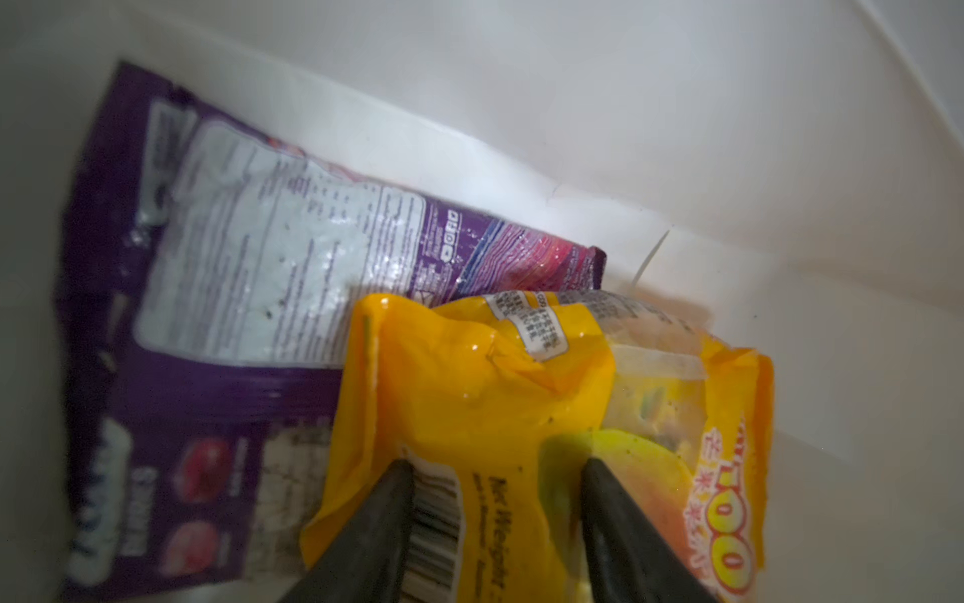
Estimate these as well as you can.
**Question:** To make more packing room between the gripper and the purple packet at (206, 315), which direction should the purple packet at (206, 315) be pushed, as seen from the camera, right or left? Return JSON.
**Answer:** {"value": "left"}

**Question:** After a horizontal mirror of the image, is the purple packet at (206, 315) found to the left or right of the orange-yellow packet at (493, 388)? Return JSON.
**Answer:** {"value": "right"}

